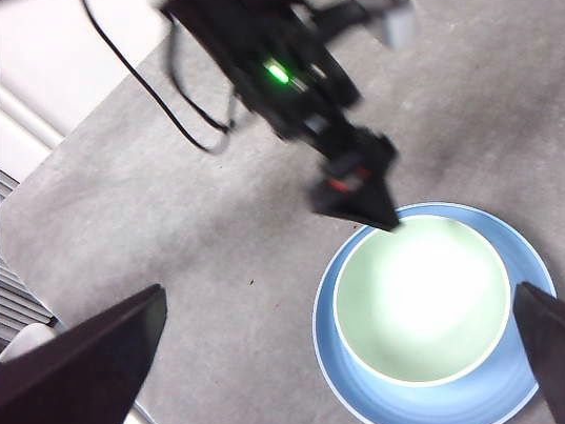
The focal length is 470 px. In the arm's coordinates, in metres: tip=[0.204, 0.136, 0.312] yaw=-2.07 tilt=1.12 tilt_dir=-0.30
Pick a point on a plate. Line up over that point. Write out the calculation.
Plate: at (437, 412)
Where the gripper would land: below the picture
Gap right in the picture: about -0.032 m
Gap up in the picture: about 0.045 m
Picture right, in the arm's axes = (cos(yaw), sin(yaw)) = (cos(-2.07), sin(-2.07)) = (-0.479, -0.878)
Picture up, in the arm's axes = (-sin(yaw), cos(yaw)) = (0.878, -0.479)
Move = gap right * picture right + gap up * picture up = -0.032 * (-0.479, -0.878) + 0.045 * (0.878, -0.479) = (0.055, 0.007) m
Goal = tip + move = (0.204, 0.136) + (0.055, 0.007) = (0.259, 0.143) m
Distance to move = sqrt(0.055^2 + 0.007^2) = 0.055 m
Lined up already (within 0.02 m)? 0.055 >= 0.02, so no
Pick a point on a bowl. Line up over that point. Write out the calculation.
Bowl: at (421, 297)
Where the gripper would land: below the picture
Gap right in the picture: about -0.031 m
Gap up in the picture: about 0.137 m
Picture right, in the arm's axes = (cos(yaw), sin(yaw)) = (cos(-2.07), sin(-2.07)) = (-0.479, -0.878)
Picture up, in the arm's axes = (-sin(yaw), cos(yaw)) = (0.878, -0.479)
Move = gap right * picture right + gap up * picture up = -0.031 * (-0.479, -0.878) + 0.137 * (0.878, -0.479) = (0.135, -0.038) m
Goal = tip + move = (0.204, 0.136) + (0.135, -0.038) = (0.339, 0.098) m
Distance to move = sqrt(0.135^2 + (-0.038)^2) = 0.140 m
Lined up already (within 0.02 m)? 0.140 >= 0.02, so no
